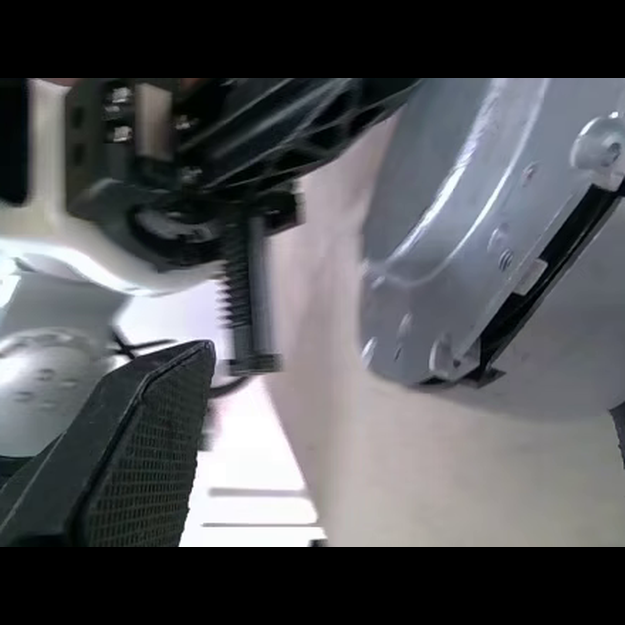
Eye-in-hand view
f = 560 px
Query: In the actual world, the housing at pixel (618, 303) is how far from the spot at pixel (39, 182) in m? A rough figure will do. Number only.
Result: 0.13
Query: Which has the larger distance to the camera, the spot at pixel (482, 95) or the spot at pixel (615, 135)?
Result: spot at pixel (482, 95)
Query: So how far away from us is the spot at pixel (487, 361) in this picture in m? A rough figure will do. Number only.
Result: 0.08
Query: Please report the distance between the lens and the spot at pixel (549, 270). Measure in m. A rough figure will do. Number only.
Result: 0.07
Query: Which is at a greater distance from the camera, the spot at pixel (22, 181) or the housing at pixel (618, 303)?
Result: spot at pixel (22, 181)
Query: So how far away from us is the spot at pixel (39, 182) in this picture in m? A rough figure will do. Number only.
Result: 0.14
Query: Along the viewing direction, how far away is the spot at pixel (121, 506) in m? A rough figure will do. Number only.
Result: 0.07
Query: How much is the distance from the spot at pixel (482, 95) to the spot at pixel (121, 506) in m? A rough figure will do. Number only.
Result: 0.08
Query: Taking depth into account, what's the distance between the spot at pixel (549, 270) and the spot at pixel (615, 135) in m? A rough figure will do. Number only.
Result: 0.02
